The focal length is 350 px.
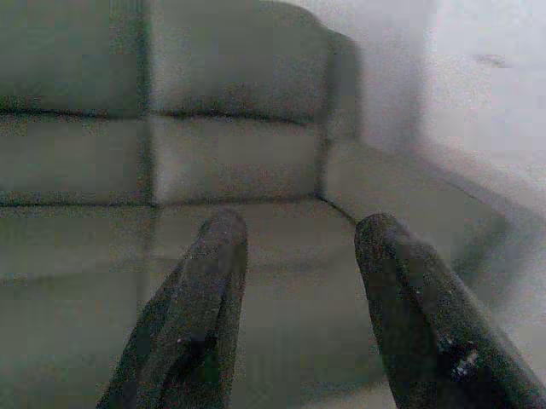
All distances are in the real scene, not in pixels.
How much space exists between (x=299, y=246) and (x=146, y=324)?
812mm

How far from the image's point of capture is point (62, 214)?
901 mm

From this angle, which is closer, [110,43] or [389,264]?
[389,264]

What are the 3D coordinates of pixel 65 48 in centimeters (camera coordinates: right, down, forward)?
(-52.8, -39.5, 89.5)

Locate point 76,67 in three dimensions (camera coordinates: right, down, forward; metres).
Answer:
(-0.508, -0.351, 0.909)

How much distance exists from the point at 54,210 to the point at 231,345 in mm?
1015

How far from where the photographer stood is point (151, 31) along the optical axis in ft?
3.113

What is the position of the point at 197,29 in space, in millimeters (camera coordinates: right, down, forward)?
(-204, -476, 960)

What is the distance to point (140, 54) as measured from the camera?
37.45 inches

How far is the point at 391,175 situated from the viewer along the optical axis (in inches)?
37.48

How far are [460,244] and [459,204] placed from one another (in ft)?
0.354

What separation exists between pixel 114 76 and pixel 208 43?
26.9 cm

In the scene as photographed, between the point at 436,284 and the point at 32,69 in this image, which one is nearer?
the point at 436,284

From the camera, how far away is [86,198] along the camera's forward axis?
95.0 cm

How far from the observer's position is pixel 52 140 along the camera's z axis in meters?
0.933

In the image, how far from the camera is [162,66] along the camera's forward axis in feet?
3.154

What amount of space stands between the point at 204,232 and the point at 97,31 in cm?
104.0

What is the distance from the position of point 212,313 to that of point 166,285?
0.013 m

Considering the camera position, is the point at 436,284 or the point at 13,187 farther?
the point at 13,187

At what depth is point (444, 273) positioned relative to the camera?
0.067 meters

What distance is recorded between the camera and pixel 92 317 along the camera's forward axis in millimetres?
627
